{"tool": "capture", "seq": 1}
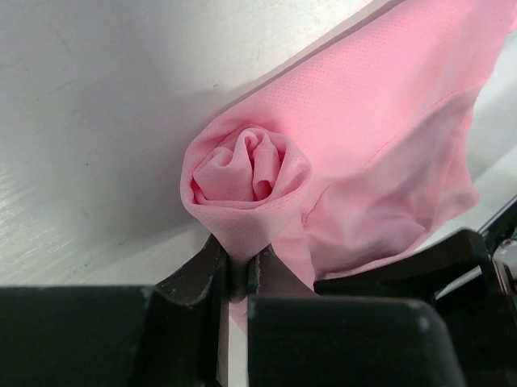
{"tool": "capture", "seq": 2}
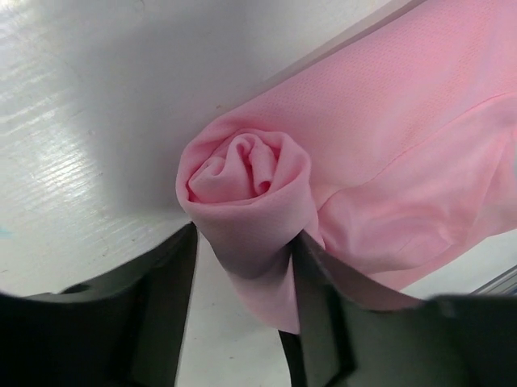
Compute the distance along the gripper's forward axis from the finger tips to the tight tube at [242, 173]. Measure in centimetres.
Approx. 1.0 cm
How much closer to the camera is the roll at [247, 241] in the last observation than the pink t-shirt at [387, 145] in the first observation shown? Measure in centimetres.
5.2 cm
